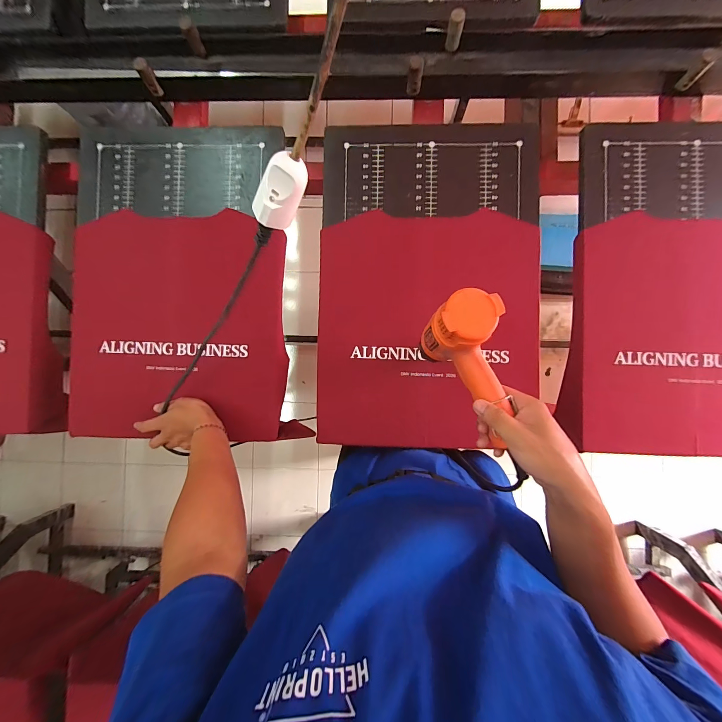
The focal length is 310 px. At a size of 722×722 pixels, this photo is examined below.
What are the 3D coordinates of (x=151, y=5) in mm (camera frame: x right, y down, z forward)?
(-430, -731, 628)

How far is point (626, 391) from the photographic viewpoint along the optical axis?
0.56 meters

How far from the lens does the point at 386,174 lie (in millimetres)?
575

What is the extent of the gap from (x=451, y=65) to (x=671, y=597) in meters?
1.28

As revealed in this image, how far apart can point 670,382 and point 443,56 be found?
733mm

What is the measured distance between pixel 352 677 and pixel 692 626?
100.4cm

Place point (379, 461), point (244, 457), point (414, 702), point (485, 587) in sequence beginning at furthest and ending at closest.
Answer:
point (244, 457)
point (379, 461)
point (485, 587)
point (414, 702)

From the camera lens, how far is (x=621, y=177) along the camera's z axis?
56.4 cm

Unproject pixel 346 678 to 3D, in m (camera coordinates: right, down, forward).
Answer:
(-0.009, 0.202, 0.194)

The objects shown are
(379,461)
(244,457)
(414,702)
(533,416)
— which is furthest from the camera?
(244,457)

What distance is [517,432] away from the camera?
1.044 ft

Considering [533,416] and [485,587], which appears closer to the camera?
[485,587]

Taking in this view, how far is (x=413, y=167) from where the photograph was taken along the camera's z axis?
0.57 m

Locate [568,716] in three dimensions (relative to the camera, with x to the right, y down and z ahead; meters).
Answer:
(0.119, 0.203, 0.175)

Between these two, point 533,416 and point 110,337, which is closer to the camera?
point 533,416

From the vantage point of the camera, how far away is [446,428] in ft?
1.78

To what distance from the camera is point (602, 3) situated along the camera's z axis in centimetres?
57.7

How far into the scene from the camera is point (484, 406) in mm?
340

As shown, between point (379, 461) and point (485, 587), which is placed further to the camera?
point (379, 461)

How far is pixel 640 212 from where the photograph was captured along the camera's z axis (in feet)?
1.83

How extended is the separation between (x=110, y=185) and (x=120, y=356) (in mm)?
337

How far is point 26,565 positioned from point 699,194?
110.84 inches

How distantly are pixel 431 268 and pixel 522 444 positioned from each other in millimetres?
366
